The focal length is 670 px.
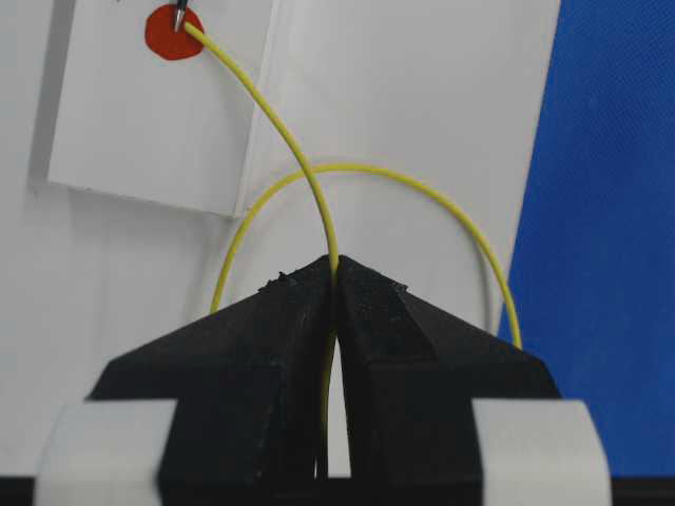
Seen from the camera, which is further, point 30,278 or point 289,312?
point 30,278

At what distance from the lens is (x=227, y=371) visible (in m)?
0.07

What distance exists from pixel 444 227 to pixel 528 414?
0.500 ft

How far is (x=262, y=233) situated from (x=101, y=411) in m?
0.15

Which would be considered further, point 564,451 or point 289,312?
point 289,312

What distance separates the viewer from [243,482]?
2.41 inches

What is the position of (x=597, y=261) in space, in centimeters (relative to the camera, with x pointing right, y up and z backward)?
(9.2, -0.5, -22.7)

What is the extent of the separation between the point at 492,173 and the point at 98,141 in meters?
0.12

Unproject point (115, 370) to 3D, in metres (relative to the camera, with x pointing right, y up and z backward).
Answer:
(-0.024, -0.014, -0.076)

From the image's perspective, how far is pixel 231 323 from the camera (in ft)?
0.32

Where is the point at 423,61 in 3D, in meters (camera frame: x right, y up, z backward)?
(0.032, 0.060, -0.216)

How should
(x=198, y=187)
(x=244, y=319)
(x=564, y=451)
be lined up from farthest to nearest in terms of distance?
(x=198, y=187), (x=244, y=319), (x=564, y=451)

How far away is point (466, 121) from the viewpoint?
0.715 ft

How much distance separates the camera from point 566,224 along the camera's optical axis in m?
0.23

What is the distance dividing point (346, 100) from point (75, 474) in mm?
170

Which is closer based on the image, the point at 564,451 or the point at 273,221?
the point at 564,451

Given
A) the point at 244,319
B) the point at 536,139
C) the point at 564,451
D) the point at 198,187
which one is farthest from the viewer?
the point at 536,139

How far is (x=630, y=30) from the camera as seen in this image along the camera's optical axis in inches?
8.84

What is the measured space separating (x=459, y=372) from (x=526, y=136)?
0.527ft

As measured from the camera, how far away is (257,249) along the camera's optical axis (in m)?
0.22

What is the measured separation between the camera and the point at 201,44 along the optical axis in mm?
194

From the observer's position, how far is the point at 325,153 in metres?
0.22
